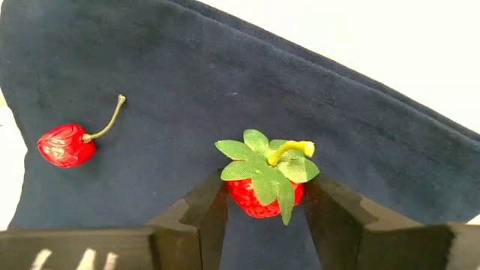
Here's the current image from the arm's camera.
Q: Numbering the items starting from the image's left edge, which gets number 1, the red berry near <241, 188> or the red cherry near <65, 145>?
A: the red cherry
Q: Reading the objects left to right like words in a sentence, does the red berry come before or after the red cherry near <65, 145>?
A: after
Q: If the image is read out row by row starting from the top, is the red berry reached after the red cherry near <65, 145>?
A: yes
